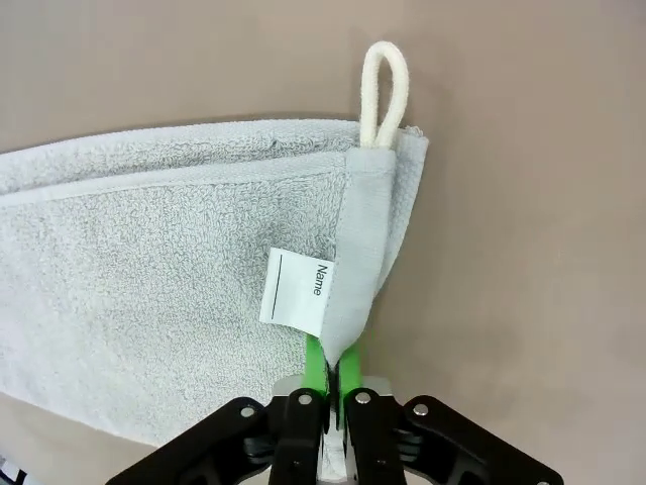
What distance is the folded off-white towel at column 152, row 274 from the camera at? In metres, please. That's 0.155 metres.
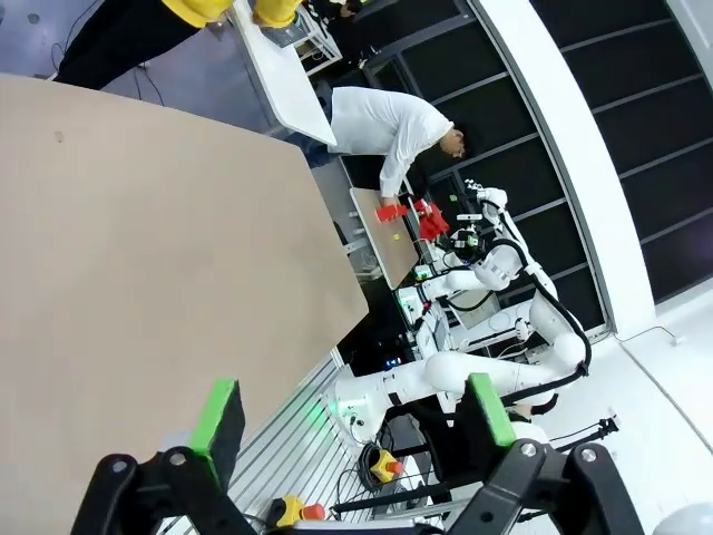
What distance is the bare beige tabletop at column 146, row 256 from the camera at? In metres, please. That's 0.519 metres.
